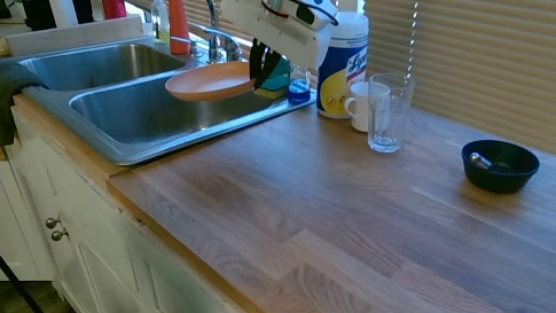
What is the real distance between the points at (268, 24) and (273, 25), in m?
0.009
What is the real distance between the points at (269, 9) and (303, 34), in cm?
6.4
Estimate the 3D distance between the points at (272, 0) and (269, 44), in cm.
8.5
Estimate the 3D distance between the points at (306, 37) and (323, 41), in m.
0.031
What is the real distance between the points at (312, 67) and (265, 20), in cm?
10.9
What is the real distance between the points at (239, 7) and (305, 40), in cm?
13.0
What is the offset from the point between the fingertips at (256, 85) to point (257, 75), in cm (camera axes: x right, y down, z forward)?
0.4, -1.4, -2.1
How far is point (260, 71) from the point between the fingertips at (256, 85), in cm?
4.0
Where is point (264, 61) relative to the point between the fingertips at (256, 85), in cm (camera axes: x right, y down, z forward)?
2.0, -3.1, -4.9
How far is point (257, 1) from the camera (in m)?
0.726
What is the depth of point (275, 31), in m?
0.736
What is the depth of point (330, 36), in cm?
72.2
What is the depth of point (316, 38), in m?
0.698
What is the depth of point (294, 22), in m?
0.700
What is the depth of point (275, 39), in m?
0.744
